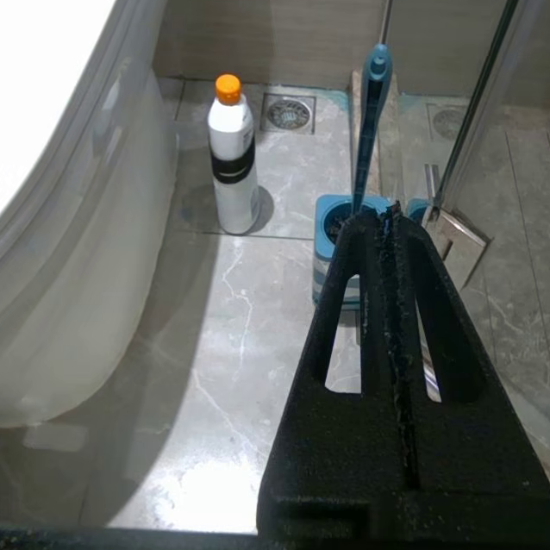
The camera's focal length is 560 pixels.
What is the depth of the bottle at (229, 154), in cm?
71.6
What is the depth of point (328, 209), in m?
0.664
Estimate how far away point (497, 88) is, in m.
0.385
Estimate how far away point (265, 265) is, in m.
0.810
